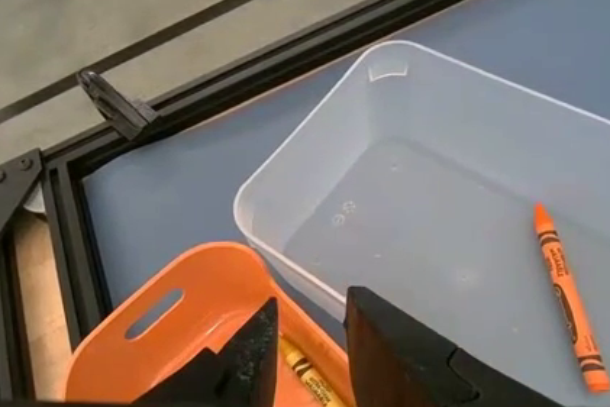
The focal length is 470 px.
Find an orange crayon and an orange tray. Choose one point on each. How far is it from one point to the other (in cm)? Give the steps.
Orange crayon: at (594, 374), depth ≈ 20.2 cm
Orange tray: at (218, 274), depth ≈ 22.4 cm
Difference across the image ≈ 17.0 cm
Depth difference = 22.4 - 20.2 = 2.2 cm
Distance = sqrt(difference across the image^2 + depth difference^2) = sqrt(17.0^2 + 2.2^2) = 17.1 cm
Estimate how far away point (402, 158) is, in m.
0.28
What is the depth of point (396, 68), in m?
0.24
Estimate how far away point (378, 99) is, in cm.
26.0
